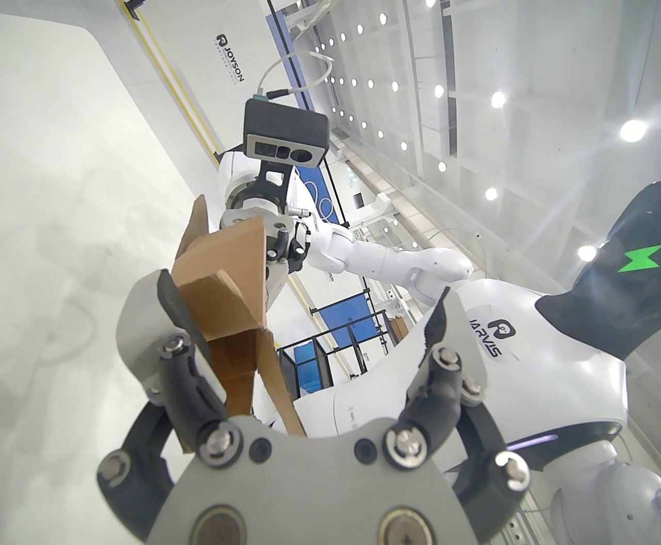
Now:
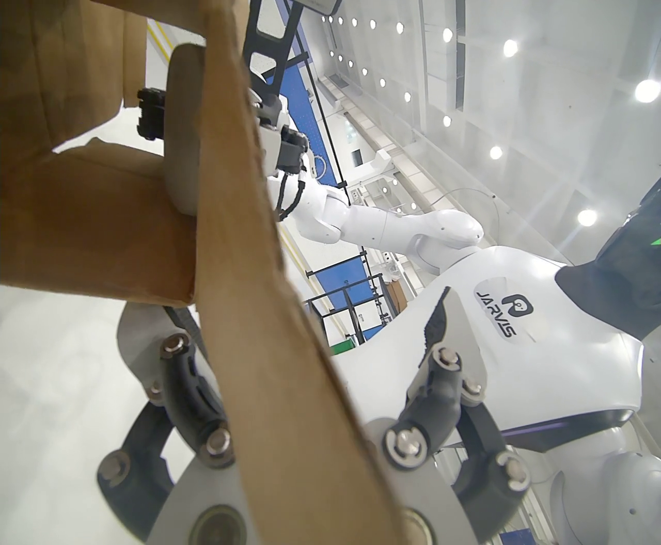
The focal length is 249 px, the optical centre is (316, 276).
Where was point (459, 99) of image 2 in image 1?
[453, 147]
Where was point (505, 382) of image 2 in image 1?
[496, 399]
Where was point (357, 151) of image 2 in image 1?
[359, 195]
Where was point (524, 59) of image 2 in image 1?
[512, 108]
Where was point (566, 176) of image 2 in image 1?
[560, 214]
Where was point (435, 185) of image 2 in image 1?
[434, 225]
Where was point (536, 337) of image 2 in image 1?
[520, 356]
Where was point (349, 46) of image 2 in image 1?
[349, 103]
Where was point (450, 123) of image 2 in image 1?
[445, 168]
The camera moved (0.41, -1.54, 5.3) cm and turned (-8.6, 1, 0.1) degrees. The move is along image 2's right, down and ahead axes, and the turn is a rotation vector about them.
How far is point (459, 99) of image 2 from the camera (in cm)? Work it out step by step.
Match in image 1: (453, 147)
Lens distortion: too large to triangulate
Depth ≈ 374.7 cm
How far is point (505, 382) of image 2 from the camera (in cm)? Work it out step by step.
Match in image 1: (496, 399)
Lens distortion: too large to triangulate
Depth ≈ 29.4 cm
